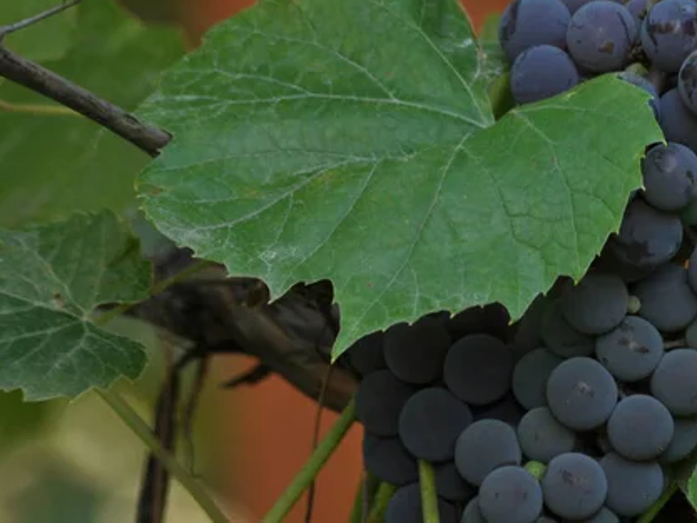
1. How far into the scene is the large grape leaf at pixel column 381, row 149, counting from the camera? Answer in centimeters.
38.7 cm
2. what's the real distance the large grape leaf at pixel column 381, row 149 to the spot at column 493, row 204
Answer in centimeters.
3.3 cm
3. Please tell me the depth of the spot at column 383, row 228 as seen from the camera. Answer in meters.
0.366 m
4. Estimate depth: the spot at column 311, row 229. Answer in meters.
0.369 m
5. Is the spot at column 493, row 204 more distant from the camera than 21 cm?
yes
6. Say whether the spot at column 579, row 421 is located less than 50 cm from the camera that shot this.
yes
